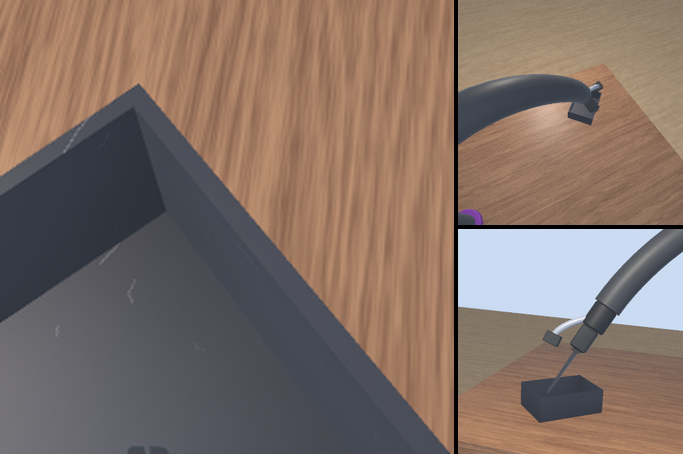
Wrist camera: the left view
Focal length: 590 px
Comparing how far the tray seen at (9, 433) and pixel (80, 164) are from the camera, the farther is the tray seen at (9, 433).
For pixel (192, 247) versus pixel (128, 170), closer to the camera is pixel (128, 170).
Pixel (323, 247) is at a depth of 13.6 cm.
